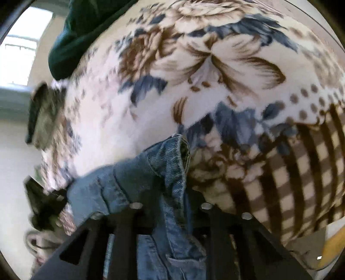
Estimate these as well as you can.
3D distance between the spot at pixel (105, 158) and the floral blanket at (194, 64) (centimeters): 21.7
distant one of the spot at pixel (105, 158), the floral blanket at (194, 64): spot at pixel (105, 158)
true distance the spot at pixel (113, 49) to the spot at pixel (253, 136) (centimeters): 38.3
